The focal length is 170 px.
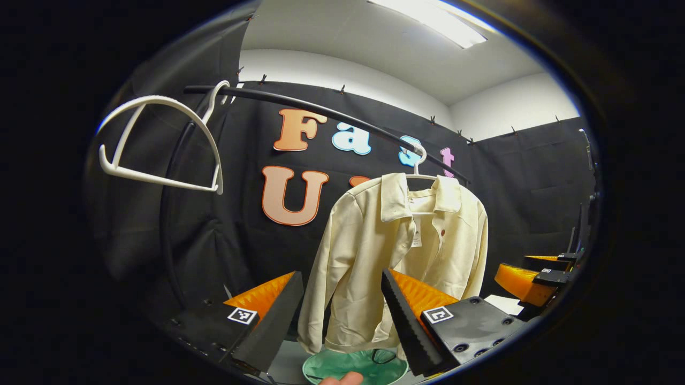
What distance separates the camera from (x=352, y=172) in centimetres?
87.9

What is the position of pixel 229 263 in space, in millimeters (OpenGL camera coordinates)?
(-569, -402, -666)

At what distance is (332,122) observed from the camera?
912 mm

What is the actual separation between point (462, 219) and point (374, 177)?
607 millimetres

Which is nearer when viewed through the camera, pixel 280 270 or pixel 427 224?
pixel 427 224

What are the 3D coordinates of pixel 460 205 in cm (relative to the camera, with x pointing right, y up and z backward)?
(26.7, -2.8, -31.8)

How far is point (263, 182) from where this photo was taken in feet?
2.547

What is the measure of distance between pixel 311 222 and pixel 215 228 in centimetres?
48.9

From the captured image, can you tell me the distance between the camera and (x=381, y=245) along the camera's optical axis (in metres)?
0.369

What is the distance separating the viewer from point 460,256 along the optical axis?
1.002 ft

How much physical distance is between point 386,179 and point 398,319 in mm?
345

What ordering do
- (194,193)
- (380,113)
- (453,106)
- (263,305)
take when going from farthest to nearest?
(453,106)
(380,113)
(194,193)
(263,305)

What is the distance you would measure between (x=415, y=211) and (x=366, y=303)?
0.286 metres

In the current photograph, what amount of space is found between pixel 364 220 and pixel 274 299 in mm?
311

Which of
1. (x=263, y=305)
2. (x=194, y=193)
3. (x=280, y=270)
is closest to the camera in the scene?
(x=263, y=305)

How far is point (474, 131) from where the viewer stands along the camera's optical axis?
67.61 inches

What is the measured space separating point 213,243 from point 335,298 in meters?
0.648

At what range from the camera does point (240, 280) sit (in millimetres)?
688

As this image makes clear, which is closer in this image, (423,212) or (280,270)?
(423,212)

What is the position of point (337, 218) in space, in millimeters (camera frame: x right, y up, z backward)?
(-9, -66, -410)

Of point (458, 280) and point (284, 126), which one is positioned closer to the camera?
point (458, 280)

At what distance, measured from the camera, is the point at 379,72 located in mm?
1706

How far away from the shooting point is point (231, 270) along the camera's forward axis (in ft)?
2.193
